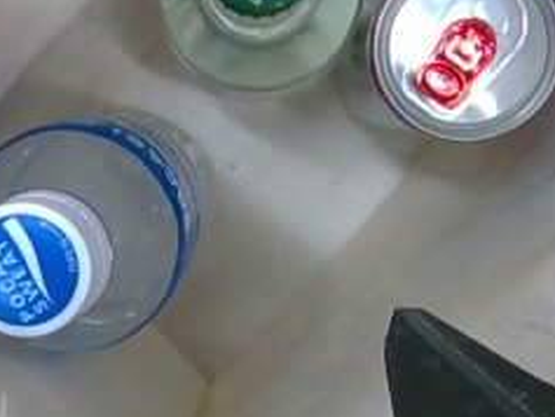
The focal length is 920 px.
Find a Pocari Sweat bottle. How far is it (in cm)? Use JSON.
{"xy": [78, 226], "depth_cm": 19.7}
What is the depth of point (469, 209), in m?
0.313
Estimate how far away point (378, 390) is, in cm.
24.5
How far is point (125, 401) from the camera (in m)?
0.286
